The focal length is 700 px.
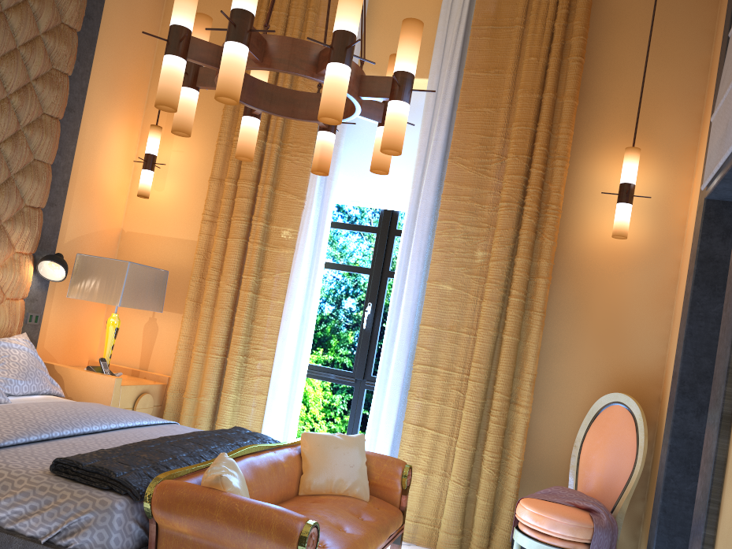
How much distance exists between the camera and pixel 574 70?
4.31 m

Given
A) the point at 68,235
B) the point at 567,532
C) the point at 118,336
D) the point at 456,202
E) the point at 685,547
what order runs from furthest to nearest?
the point at 118,336 > the point at 68,235 > the point at 456,202 > the point at 567,532 > the point at 685,547

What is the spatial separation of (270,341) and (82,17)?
2.43 m

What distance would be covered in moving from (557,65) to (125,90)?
305 cm

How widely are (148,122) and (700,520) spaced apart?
15.0ft

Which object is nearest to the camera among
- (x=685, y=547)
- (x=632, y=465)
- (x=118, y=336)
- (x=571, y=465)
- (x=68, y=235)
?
(x=685, y=547)

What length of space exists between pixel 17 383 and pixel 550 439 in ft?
10.3

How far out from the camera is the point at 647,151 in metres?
4.32

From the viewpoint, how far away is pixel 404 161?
196 inches

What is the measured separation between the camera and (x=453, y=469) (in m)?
4.19

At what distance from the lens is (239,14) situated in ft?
8.00

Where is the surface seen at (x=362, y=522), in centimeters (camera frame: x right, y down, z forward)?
(-2, 112, 312)

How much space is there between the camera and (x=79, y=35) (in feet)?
15.0

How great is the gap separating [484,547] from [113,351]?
3.00m

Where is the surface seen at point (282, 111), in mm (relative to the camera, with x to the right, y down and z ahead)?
(-382, -744, 3204)

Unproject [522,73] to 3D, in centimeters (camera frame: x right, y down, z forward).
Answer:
(97, -125, 440)

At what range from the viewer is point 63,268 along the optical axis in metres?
4.51

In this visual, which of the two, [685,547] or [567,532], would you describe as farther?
[567,532]

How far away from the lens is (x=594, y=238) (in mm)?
4339

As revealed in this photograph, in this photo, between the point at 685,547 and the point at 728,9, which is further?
the point at 728,9

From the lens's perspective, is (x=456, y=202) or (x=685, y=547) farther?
(x=456, y=202)

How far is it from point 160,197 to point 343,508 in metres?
2.99

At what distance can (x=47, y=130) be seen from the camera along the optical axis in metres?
4.34
